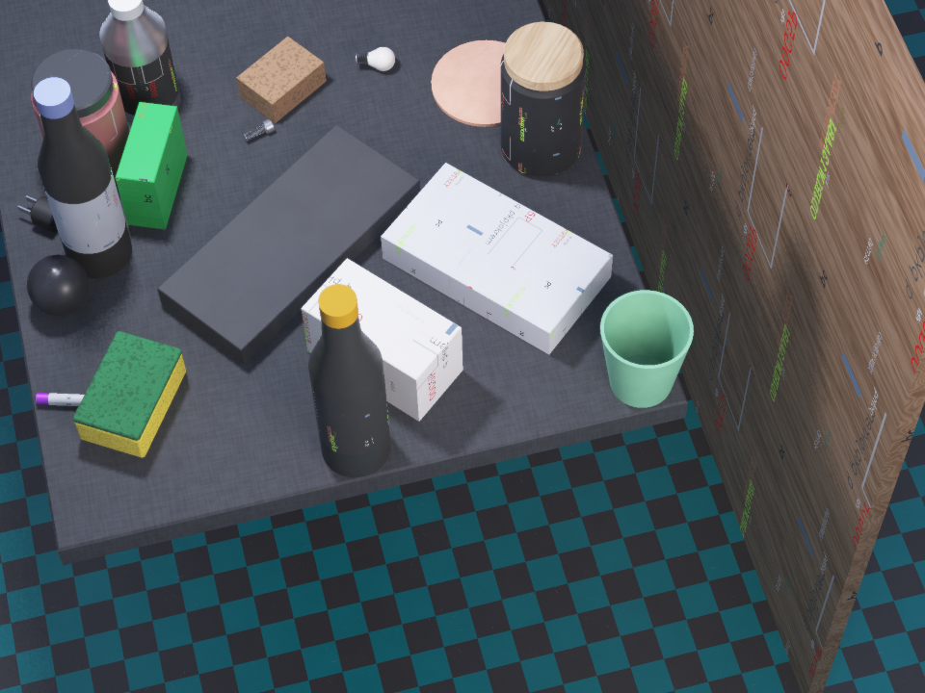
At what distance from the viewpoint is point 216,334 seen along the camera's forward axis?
5.864 ft

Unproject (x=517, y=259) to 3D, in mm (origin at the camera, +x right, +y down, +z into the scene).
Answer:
(49, -78, 1804)

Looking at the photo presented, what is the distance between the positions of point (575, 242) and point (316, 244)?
9.19 inches

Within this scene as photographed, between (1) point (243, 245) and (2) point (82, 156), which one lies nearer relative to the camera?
(2) point (82, 156)

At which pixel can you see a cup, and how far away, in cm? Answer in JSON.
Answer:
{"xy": [646, 343], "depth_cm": 177.5}

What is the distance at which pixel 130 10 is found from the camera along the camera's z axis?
71.68 inches

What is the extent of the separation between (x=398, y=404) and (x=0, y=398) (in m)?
1.107

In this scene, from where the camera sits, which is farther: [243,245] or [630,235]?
[630,235]

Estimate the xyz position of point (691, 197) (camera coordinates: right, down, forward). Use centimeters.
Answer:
(27.7, -18.0, 245.5)

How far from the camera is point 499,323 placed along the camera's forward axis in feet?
5.927

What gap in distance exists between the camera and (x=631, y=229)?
282.3cm

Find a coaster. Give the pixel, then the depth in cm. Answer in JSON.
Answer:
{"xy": [470, 83], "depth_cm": 195.3}

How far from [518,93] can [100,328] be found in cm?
42.8

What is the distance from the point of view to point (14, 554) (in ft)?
8.500

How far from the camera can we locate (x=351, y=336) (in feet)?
5.160

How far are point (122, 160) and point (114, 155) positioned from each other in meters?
0.041

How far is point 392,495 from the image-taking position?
2.627 metres

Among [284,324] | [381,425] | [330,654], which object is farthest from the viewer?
[330,654]

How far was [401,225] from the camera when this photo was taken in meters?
1.826
